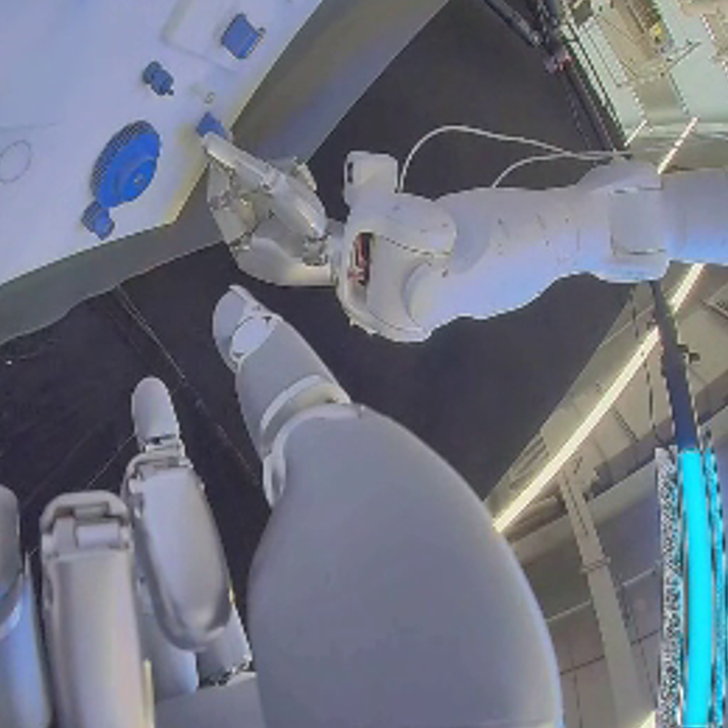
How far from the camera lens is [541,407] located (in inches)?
53.70

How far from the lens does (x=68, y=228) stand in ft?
0.761

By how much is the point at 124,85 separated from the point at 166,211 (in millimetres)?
208

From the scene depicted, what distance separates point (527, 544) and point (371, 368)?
2266 millimetres

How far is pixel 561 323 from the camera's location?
1.327m

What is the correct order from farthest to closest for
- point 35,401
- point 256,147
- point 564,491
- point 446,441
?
1. point 564,491
2. point 446,441
3. point 35,401
4. point 256,147

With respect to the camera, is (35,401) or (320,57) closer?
(320,57)

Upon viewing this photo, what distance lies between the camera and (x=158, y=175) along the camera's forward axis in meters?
0.310

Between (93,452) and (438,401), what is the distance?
3.239 feet

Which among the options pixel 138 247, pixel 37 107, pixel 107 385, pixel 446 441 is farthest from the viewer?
pixel 446 441

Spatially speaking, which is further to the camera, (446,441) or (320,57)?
(446,441)

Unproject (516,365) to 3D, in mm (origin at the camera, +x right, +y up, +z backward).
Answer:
(527, 10, -1290)

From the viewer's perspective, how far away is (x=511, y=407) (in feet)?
4.308

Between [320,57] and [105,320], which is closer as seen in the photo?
[320,57]

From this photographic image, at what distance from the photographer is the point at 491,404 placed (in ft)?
4.208

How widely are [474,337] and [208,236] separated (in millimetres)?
875

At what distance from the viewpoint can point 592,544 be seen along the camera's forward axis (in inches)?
86.95

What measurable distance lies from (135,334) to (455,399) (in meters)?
0.967

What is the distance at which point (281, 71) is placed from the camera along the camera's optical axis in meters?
0.371

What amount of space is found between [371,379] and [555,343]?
0.720m

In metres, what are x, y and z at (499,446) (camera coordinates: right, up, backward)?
(0.492, -0.218, -1.328)

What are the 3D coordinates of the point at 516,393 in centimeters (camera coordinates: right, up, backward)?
(54.0, -6.6, -131.2)

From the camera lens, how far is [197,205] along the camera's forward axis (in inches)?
18.08
